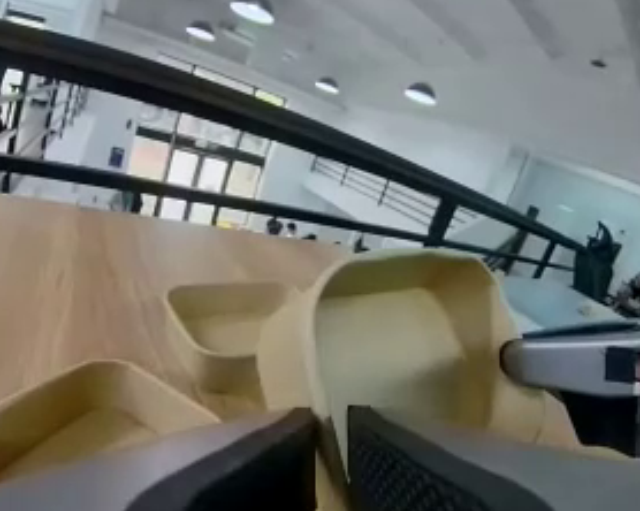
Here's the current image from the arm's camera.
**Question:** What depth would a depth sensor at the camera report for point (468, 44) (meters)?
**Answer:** Roughly 4.7 m.

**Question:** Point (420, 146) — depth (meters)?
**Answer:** About 6.1 m.

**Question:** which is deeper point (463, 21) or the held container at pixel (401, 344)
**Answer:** point (463, 21)

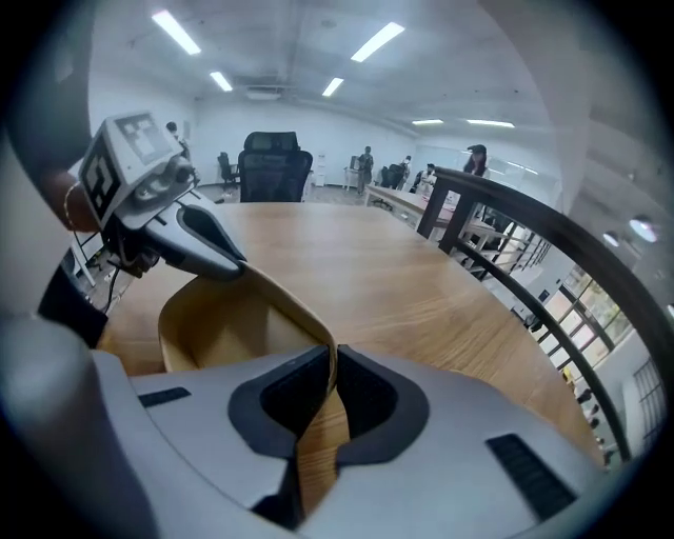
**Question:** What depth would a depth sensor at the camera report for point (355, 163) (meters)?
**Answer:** Roughly 4.6 m.

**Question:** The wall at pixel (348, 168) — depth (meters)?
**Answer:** About 4.8 m.

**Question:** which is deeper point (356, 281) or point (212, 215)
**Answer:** point (356, 281)

